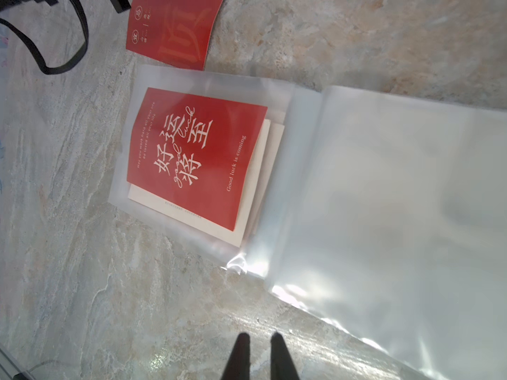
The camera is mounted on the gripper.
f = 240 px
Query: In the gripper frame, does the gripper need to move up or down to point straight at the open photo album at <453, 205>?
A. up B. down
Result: A. up
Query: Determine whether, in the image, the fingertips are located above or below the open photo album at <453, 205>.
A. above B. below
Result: B. below
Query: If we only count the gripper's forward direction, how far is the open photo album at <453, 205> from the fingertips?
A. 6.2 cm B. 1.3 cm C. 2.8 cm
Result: A. 6.2 cm
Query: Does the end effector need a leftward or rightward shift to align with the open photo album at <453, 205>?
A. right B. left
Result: A. right
